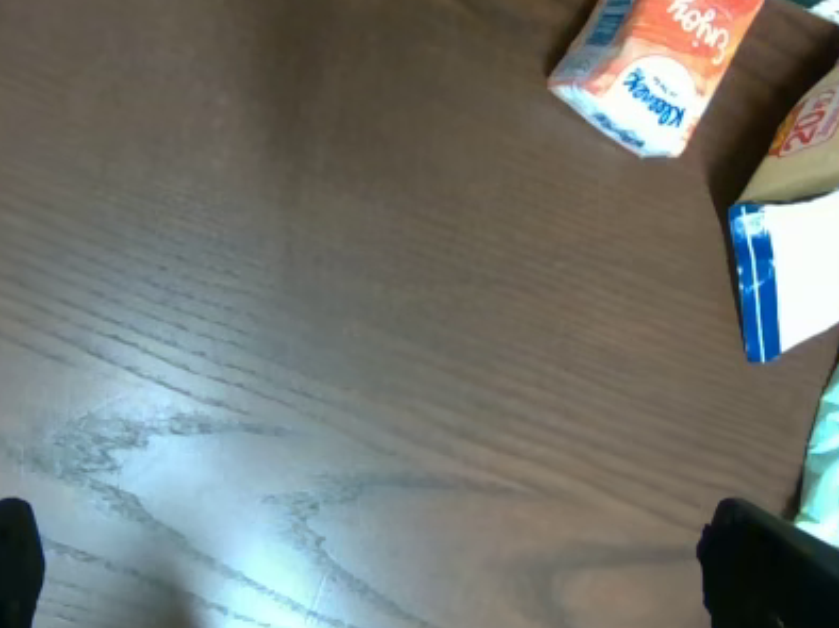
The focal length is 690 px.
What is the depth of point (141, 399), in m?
0.28
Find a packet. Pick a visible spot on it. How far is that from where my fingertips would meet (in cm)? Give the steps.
Where the fingertips would meet: pixel (358, 540), depth ~ 9.5 cm
Packet: pixel (642, 69), depth ~ 24.4 cm
Forward = object depth - fingertip depth = 24.4 - 9.5 = 14.9 cm
Right of the fingertips ~ 9.9 cm
Down from the fingertips ~ -11.4 cm
Total distance = sqrt(forward**2 + right**2 + down**2) = sqrt(14.9**2 + 9.9**2 + (-11.4)**2) = 21.2 cm
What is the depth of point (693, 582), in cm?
32.1
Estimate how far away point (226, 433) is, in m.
0.28
